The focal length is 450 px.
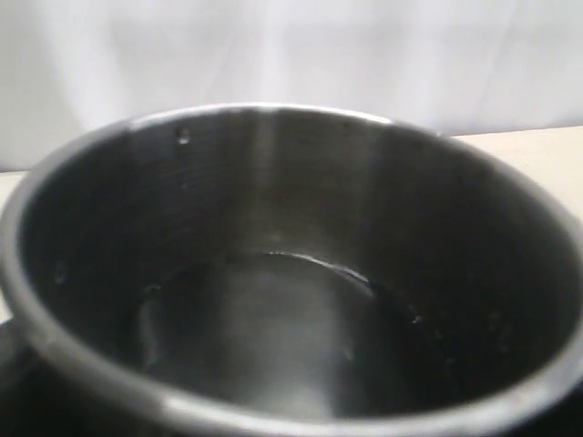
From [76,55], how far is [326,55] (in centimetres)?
20.2

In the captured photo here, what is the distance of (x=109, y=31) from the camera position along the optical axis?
32.7 cm

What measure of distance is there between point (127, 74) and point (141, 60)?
0.59 inches

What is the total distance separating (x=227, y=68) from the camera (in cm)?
37.3

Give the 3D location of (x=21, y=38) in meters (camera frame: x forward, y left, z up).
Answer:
(0.308, 0.183, 0.109)

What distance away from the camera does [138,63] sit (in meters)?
0.34

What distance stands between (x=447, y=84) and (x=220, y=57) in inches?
9.52

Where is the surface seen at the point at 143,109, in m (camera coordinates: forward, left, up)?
(0.365, 0.119, 0.072)

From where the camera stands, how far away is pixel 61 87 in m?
0.33

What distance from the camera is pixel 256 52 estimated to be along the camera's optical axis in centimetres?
37.5

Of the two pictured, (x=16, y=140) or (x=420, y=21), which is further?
(x=420, y=21)

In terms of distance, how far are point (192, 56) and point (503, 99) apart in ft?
1.15

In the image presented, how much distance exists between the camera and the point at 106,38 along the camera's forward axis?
1.077 ft

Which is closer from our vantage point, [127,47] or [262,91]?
[127,47]

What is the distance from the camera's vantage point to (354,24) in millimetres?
396

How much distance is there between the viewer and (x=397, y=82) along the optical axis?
44.3 cm

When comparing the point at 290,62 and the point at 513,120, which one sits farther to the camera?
the point at 513,120

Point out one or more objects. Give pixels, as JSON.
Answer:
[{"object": "steel cup", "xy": [272, 274]}]
